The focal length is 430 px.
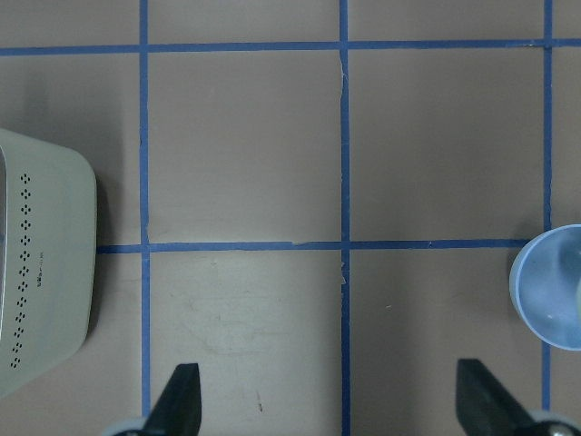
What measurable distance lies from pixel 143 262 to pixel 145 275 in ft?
0.055

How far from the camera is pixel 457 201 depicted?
0.502 metres

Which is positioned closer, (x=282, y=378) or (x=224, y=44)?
(x=224, y=44)

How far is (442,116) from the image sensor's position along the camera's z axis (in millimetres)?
492

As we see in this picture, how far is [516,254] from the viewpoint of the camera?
50.9cm

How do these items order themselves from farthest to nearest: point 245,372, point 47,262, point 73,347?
point 245,372 > point 73,347 > point 47,262

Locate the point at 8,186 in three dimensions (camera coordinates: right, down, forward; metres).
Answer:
(-0.239, -0.025, 0.349)

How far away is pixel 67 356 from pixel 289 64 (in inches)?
16.19

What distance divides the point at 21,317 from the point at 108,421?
0.232 metres

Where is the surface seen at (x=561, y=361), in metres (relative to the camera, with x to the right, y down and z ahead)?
(0.327, 0.179, 0.526)

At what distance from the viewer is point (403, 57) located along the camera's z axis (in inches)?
19.12

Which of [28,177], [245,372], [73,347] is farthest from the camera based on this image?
[245,372]

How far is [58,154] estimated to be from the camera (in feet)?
1.399

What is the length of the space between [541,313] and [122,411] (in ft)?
1.714

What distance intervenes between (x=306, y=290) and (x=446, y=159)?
8.89 inches

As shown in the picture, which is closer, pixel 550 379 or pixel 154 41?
pixel 154 41

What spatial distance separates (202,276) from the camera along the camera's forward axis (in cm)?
51.0

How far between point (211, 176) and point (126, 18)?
0.662 ft

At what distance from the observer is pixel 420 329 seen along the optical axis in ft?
1.697

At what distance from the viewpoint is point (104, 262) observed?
1.670ft

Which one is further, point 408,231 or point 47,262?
point 408,231

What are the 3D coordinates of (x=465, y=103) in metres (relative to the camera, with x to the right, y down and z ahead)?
(0.193, -0.131, 0.490)

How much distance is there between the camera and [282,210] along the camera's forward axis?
502 mm
